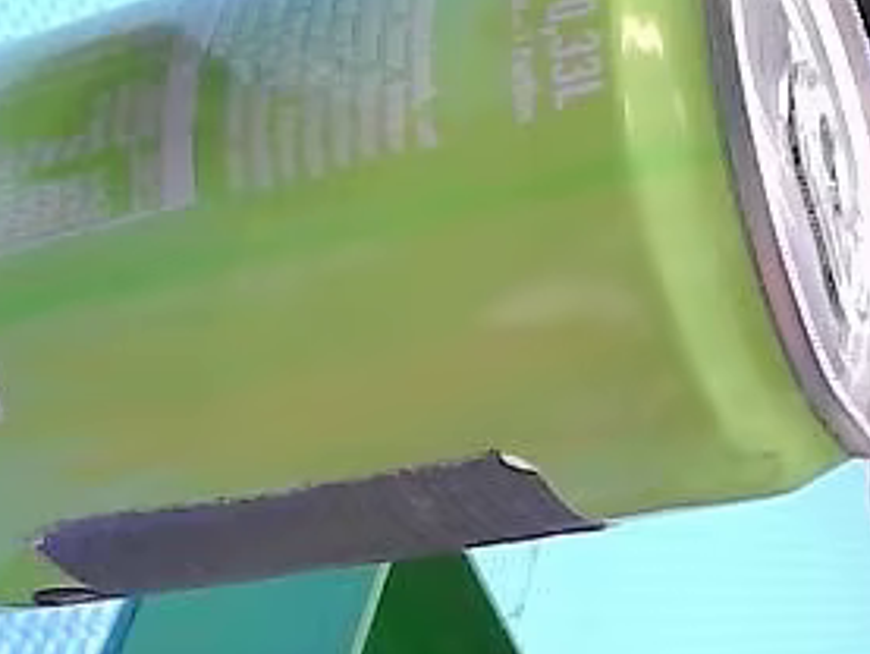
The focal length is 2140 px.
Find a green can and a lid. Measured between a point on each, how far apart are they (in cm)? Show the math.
Green can: at (469, 224), depth ≈ 16.4 cm
Lid: at (821, 183), depth ≈ 17.2 cm
Gap in the image plane ≈ 3.1 cm
Depth gap = 17.2 - 16.4 = 0.8 cm
Straight-line distance = sqrt(gap in the image plane^2 + depth gap^2) = sqrt(3.1^2 + 0.8^2) = 3.2 cm
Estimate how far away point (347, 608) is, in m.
0.306
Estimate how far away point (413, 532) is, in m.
0.185
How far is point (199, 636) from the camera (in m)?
0.315
